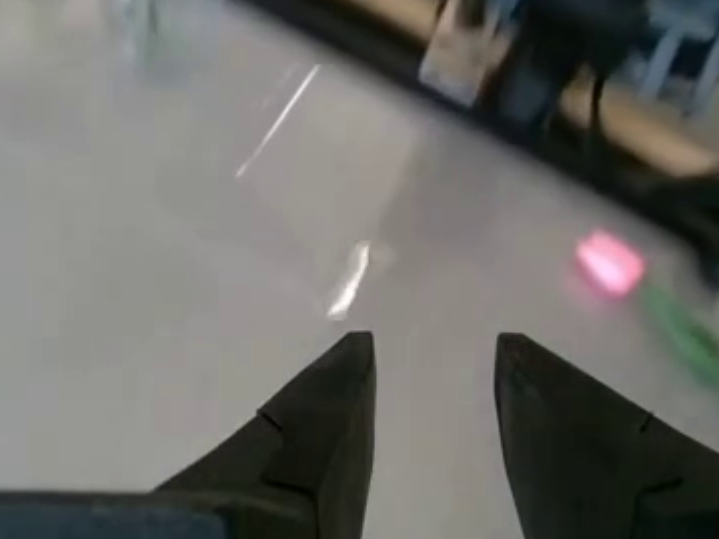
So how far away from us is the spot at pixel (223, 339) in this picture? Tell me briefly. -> 31cm or so.
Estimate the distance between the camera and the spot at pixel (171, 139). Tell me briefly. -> About 38cm from the camera.
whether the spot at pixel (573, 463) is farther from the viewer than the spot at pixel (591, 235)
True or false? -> false
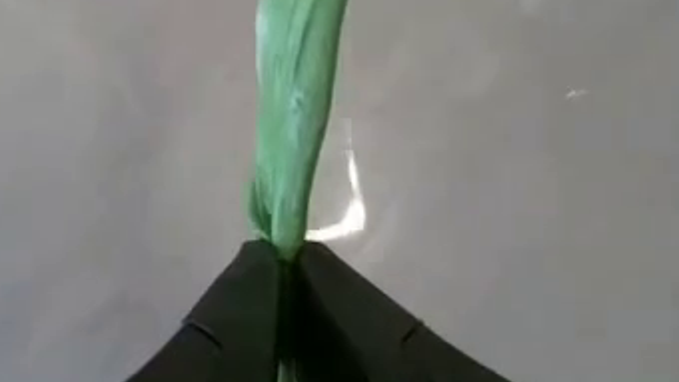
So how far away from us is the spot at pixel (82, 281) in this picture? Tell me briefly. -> 16cm or so.
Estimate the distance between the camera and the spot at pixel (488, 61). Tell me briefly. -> About 21cm from the camera.
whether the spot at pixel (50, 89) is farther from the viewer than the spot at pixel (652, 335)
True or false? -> false
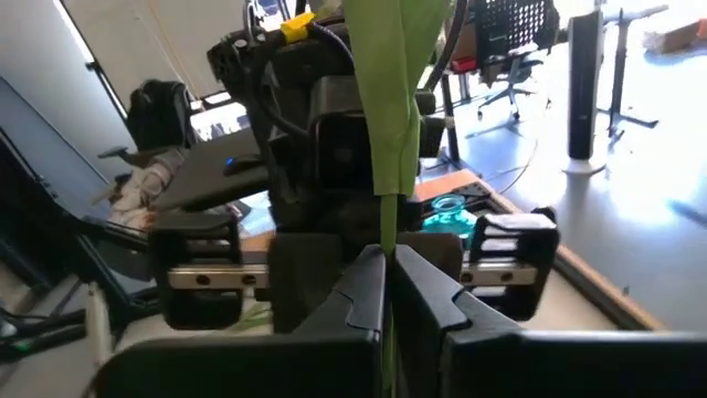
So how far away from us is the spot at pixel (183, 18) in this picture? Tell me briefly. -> 254cm or so.
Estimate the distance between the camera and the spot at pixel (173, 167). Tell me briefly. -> About 143cm from the camera.
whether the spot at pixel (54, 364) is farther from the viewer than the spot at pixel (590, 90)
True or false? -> false
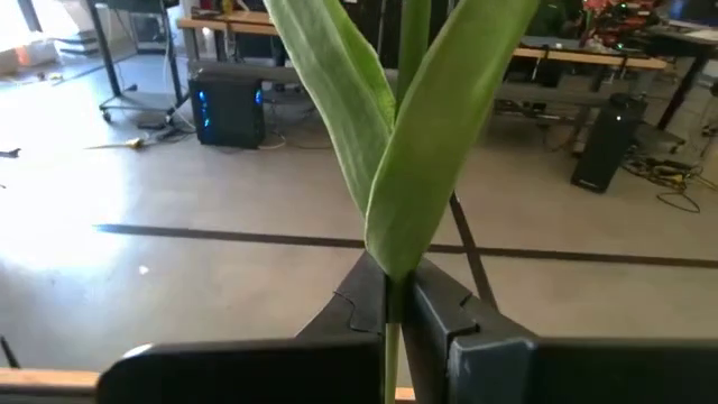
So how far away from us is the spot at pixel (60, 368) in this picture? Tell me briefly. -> 126cm or so.
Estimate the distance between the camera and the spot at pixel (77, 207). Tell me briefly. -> About 203cm from the camera.
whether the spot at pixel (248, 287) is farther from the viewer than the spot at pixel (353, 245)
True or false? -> false
